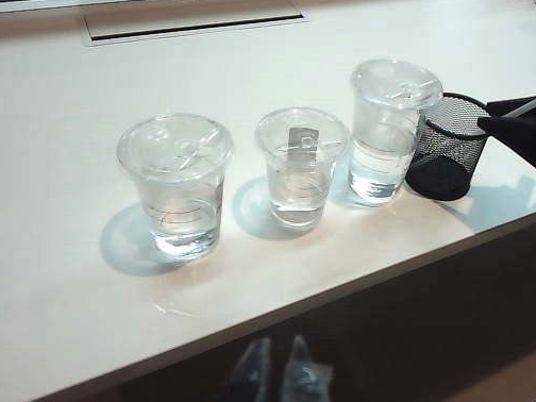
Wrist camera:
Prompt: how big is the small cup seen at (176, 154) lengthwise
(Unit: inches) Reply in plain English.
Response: In real life, the small cup seen at (176, 154) is about 5.4 inches long.

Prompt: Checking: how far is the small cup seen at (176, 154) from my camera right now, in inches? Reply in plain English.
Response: The range from the camera to the small cup seen at (176, 154) is 16.4 inches.

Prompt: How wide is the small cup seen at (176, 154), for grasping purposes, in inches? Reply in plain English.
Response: The span of the small cup seen at (176, 154) from edge to edge is 3.2 inches.

